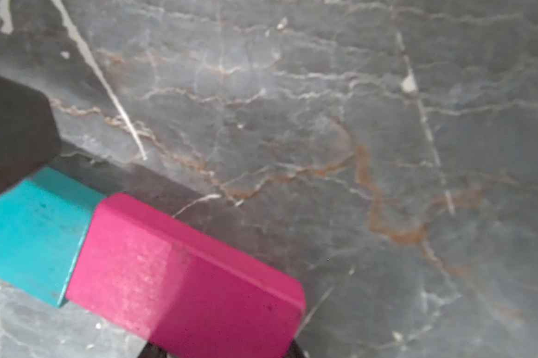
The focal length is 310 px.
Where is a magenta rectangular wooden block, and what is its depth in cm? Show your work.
Position in the image: (158, 279)
Opposite edges: (84, 241), (289, 344)
Apparent size = √((289 - 84)² + (344 - 241)²) = 229 px
Physical size ≈ 5.8 cm
Depth = focal length × physical size / apparent size = 310 × 5.8 / 229 = 7.9 cm
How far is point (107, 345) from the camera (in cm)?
10.3
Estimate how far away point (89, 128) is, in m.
0.10
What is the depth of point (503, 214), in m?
0.09
